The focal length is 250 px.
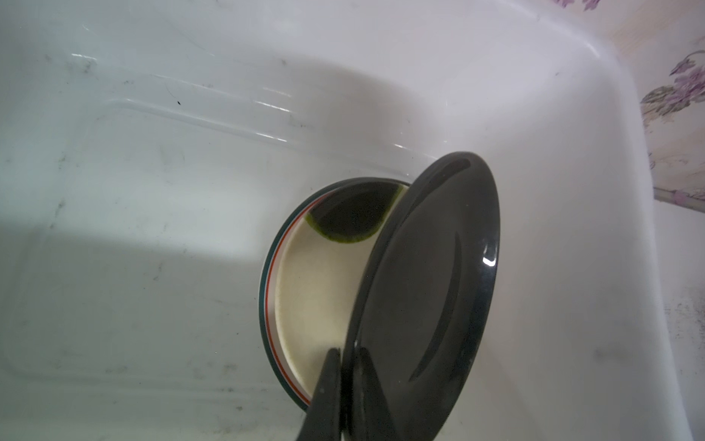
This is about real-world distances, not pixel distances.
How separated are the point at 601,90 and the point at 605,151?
3.7cm

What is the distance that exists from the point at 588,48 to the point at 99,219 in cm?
35.2

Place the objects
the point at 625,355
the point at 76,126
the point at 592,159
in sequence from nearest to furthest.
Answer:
the point at 625,355 → the point at 592,159 → the point at 76,126

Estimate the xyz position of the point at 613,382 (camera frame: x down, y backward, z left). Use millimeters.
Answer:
(80, -138, -138)

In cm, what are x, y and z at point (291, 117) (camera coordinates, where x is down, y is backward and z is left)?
(-9.1, -23.9, 5.8)

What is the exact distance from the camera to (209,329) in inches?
7.74

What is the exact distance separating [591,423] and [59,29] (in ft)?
1.369

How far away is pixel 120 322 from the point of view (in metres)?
0.182

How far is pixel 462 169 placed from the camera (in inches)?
5.00

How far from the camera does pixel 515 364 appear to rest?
0.621 ft

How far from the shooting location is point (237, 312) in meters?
0.203

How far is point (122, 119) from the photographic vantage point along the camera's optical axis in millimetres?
205

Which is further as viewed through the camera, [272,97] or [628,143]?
[272,97]

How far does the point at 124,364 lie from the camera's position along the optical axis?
179 millimetres

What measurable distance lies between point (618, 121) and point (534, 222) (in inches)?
2.89

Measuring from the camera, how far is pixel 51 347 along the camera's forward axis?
0.170m

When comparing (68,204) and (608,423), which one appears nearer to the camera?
(608,423)

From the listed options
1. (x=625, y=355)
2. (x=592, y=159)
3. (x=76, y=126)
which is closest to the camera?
(x=625, y=355)

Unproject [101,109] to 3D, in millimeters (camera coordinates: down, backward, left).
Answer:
(-84, -201, 203)

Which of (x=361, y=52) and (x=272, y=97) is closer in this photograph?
(x=361, y=52)

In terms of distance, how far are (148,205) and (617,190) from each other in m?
0.323

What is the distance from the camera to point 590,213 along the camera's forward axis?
16.2 centimetres

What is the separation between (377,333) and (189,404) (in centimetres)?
16.8
